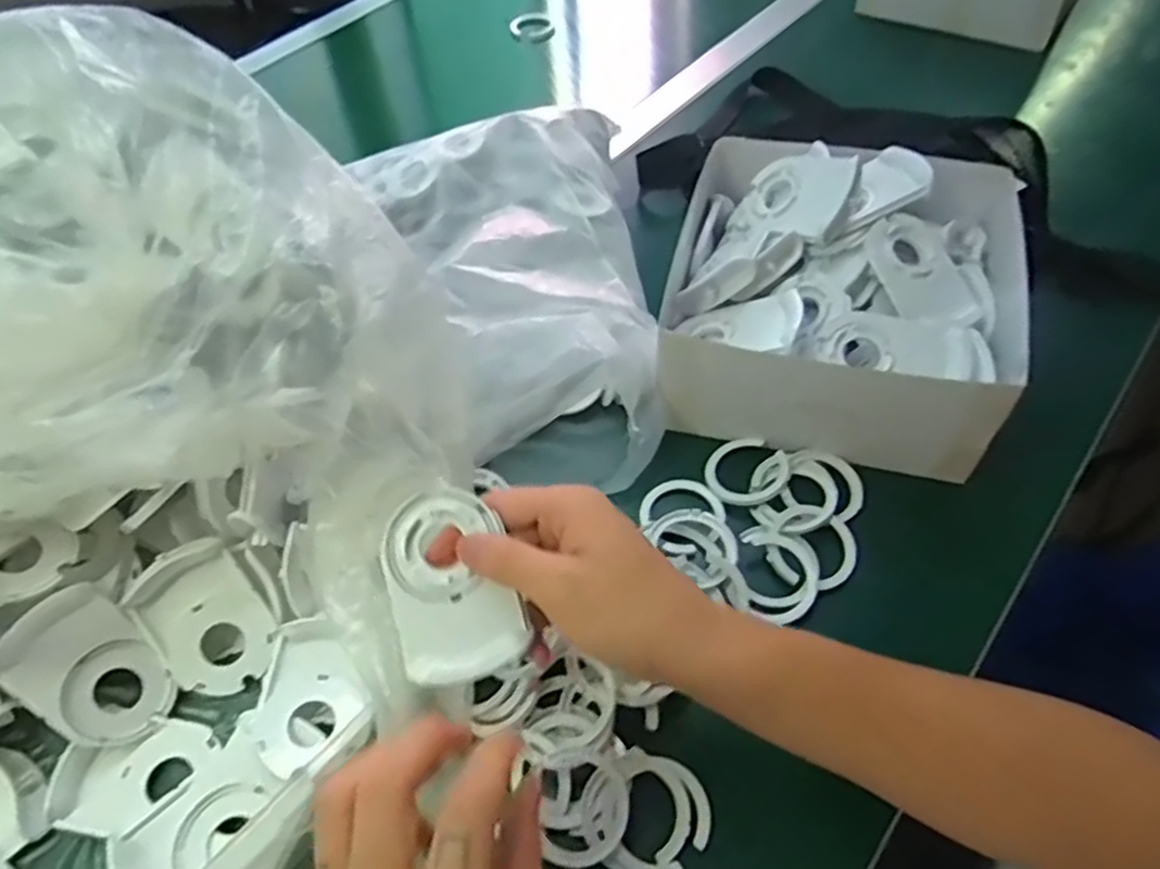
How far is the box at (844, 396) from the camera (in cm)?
49.2
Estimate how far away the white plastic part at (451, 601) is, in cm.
33.6
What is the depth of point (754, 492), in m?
0.464
